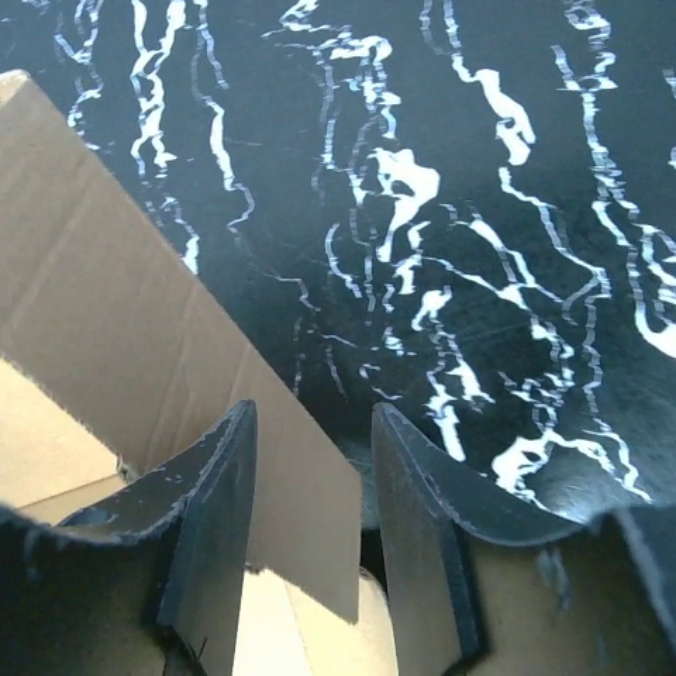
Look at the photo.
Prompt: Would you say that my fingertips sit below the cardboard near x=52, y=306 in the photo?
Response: Yes.

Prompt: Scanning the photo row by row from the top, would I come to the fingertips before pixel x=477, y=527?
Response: Yes.

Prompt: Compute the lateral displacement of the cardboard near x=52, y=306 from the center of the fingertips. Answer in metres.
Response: It comes to 0.059 m to the left.

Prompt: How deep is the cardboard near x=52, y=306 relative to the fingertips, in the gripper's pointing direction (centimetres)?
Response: Around 0.7 cm forward.

